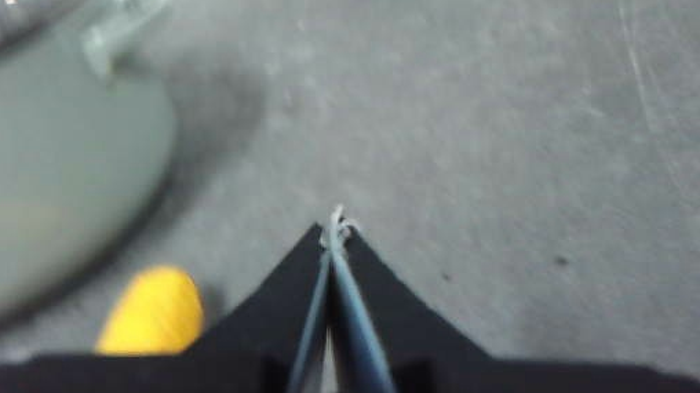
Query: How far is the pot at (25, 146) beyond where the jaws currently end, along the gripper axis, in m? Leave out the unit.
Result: 0.160
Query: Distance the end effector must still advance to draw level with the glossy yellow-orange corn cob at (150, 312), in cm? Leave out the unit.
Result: 10.8
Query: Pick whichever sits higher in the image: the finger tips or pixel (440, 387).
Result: the finger tips
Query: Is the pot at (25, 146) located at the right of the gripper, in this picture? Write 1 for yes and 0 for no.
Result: 0
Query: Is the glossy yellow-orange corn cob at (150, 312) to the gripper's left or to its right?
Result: left
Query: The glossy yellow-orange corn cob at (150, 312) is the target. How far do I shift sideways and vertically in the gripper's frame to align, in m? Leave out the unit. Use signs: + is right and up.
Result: -0.081, -0.106
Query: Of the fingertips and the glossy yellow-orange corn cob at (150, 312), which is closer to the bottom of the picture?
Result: the glossy yellow-orange corn cob at (150, 312)
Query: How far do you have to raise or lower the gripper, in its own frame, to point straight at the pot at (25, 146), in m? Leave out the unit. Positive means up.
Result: -0.050
